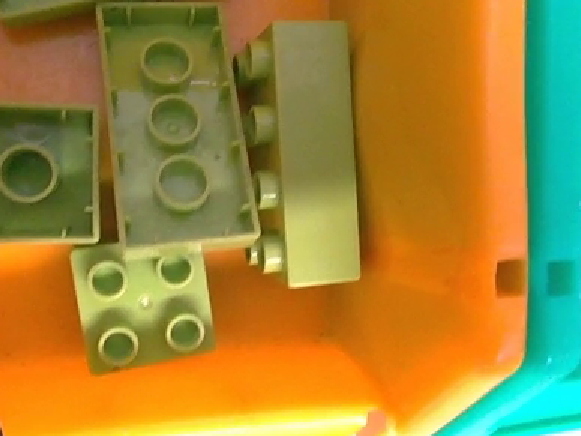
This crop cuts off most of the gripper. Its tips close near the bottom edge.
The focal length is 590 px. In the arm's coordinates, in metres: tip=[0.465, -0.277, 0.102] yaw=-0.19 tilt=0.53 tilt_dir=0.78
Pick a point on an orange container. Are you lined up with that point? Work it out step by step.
Orange container: at (415, 77)
Going straight down, the gripper lands at: (213, 345)
Gap right in the picture: about 0.036 m
Gap up in the picture: about 0.063 m
Picture right, in the arm's axes = (cos(yaw), sin(yaw)) = (cos(-0.19), sin(-0.19)) = (0.982, -0.189)
Picture up, in the arm's axes = (-sin(yaw), cos(yaw)) = (0.189, 0.982)
Move = gap right * picture right + gap up * picture up = 0.036 * (0.982, -0.189) + 0.063 * (0.189, 0.982) = (0.047, 0.055) m
Target = tip + move = (0.465, -0.277) + (0.047, 0.055) = (0.512, -0.222) m
Length of the move = sqrt(0.047^2 + 0.055^2) = 0.072 m
Lined up (within 0.02 m)? 0.072 >= 0.02, so no
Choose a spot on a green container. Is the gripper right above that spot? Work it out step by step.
Green container: at (557, 152)
Going straight down, the gripper lands at: (213, 345)
Gap right in the picture: about 0.052 m
Gap up in the picture: about 0.046 m
Picture right, in the arm's axes = (cos(yaw), sin(yaw)) = (cos(-0.19), sin(-0.19)) = (0.982, -0.189)
Picture up, in the arm's axes = (-sin(yaw), cos(yaw)) = (0.189, 0.982)
Move = gap right * picture right + gap up * picture up = 0.052 * (0.982, -0.189) + 0.046 * (0.189, 0.982) = (0.060, 0.035) m
Target = tip + move = (0.465, -0.277) + (0.060, 0.035) = (0.525, -0.242) m
Length of the move = sqrt(0.060^2 + 0.035^2) = 0.069 m
Lined up (within 0.02 m)? 0.069 >= 0.02, so no
